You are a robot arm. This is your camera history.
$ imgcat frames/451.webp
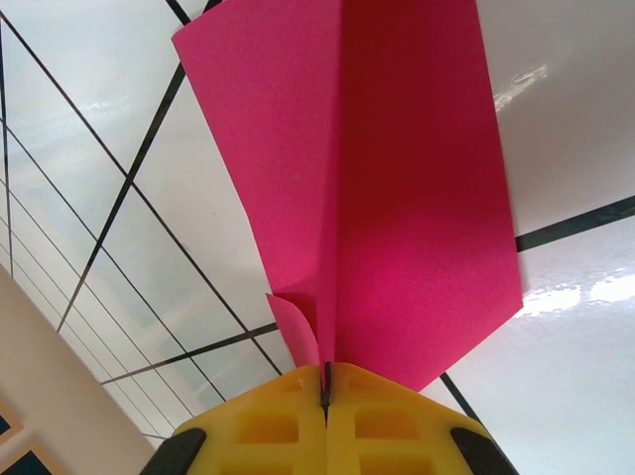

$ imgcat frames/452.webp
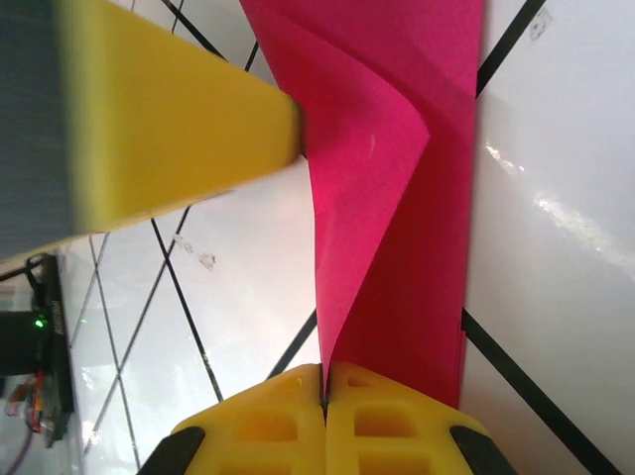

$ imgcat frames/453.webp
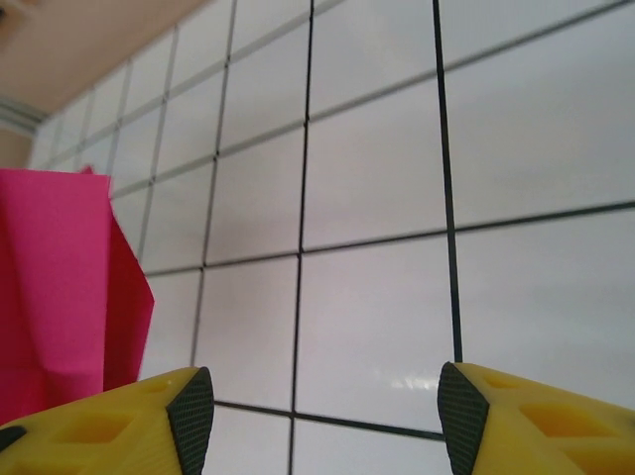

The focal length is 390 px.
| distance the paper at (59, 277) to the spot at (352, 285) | 149 millimeters |
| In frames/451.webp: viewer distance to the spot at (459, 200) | 96 millimeters |
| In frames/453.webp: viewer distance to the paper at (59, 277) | 176 millimeters |
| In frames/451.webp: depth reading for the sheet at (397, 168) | 101 millimeters |
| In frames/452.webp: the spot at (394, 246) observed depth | 94 millimeters |
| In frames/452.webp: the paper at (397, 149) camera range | 92 millimeters |
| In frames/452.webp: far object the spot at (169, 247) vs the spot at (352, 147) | the spot at (169, 247) |
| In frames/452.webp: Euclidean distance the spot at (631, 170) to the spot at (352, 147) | 60 millimeters |
